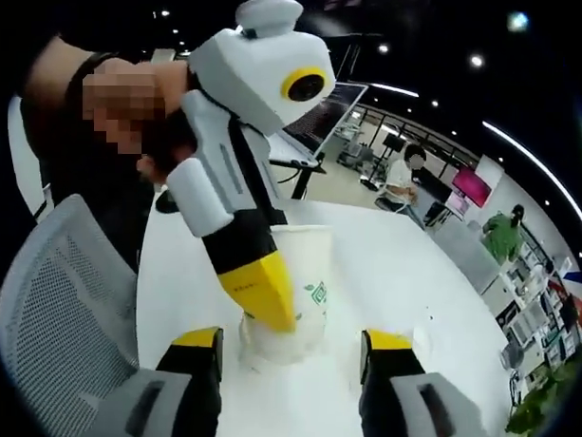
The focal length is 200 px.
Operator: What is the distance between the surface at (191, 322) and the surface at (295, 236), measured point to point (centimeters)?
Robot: 22.6cm
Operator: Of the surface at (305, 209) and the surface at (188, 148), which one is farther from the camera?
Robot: the surface at (305, 209)
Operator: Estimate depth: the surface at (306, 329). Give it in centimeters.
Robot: 10.3cm
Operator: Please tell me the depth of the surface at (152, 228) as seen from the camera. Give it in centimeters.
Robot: 33.4cm
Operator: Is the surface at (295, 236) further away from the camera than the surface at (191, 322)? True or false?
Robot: false
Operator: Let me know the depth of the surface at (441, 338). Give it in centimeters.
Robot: 32.6cm
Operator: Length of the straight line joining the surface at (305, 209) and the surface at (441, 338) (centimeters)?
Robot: 55.3cm
